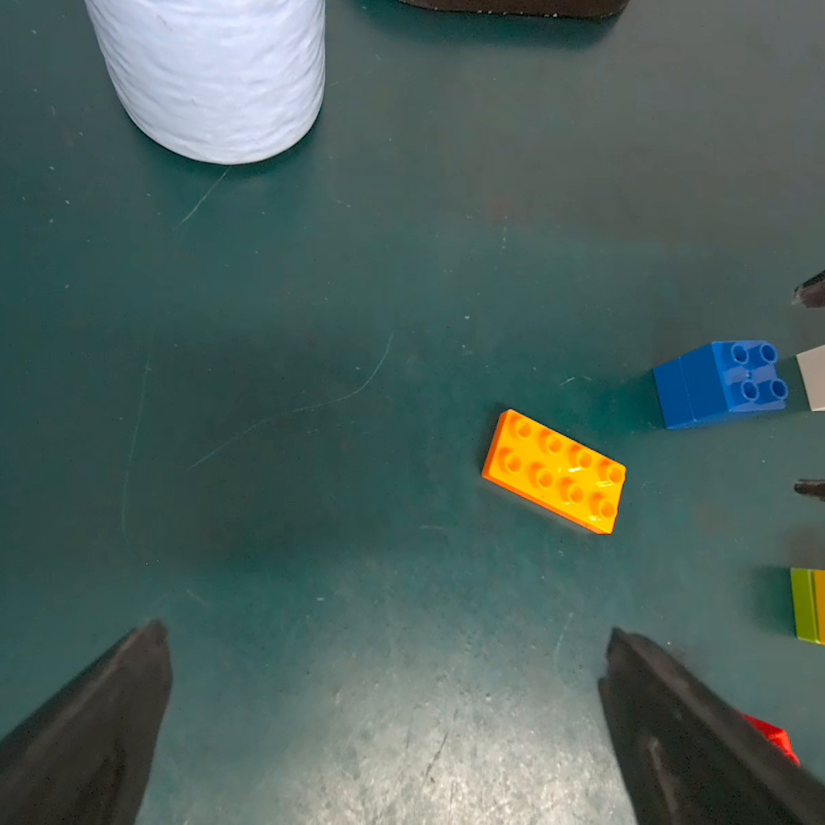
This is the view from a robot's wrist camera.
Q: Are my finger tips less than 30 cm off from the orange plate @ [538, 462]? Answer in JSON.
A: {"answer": true}
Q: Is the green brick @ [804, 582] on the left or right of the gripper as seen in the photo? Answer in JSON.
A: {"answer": "right"}
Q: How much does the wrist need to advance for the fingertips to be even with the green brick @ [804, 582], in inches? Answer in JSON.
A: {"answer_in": 3.9}
